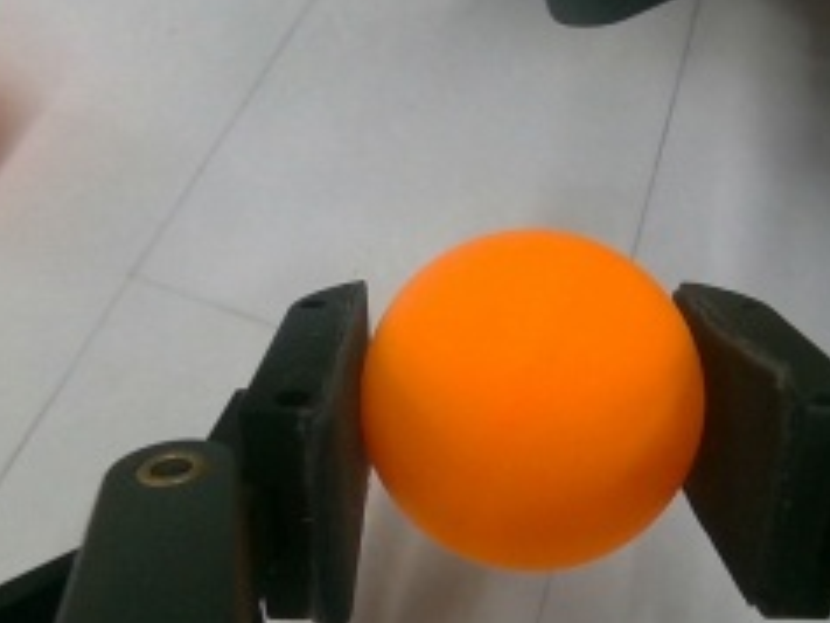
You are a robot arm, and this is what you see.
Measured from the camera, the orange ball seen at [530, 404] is 3 inches away.
